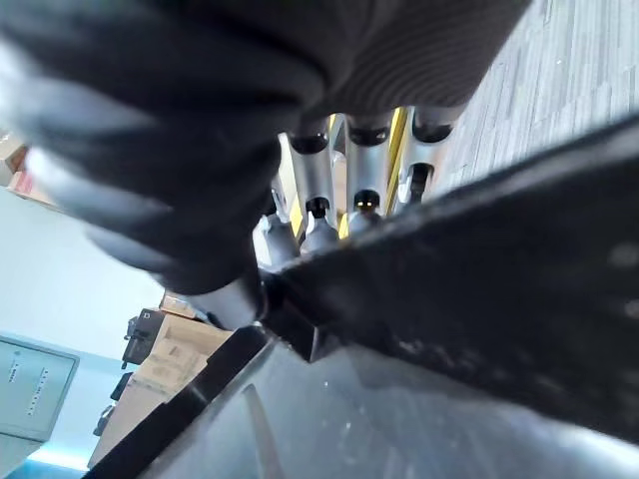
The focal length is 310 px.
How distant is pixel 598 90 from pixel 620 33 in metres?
0.177

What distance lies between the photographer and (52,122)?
1.94 inches

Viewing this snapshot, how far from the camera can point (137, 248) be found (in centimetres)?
7.1

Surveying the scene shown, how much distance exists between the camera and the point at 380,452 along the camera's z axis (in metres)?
0.072

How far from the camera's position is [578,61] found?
0.966 m

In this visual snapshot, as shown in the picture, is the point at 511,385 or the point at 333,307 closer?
the point at 511,385

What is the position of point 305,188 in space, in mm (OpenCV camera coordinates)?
(0, -30, 142)

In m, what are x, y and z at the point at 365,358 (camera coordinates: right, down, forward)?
(0.018, 0.030, 0.092)

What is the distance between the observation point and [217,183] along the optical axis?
0.064 m

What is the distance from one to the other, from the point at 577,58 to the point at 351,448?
1.389 meters

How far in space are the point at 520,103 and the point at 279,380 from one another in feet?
4.691

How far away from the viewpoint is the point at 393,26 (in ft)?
0.211

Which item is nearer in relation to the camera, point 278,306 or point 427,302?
point 427,302

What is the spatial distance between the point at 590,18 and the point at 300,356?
147.8 cm

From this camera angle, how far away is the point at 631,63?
799 mm

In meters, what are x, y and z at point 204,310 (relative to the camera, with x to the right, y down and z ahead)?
(-0.031, 0.017, 0.097)

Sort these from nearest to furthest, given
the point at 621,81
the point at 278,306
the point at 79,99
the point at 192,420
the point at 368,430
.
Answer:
the point at 79,99 → the point at 368,430 → the point at 278,306 → the point at 192,420 → the point at 621,81

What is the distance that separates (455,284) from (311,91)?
0.047 meters

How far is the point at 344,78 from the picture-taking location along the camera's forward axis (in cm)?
7.4

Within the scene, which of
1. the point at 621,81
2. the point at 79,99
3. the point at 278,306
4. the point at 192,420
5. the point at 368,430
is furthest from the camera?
the point at 621,81

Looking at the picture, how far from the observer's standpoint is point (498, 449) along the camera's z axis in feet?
0.193

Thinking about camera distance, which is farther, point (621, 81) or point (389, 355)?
point (621, 81)

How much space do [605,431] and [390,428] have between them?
3.9cm
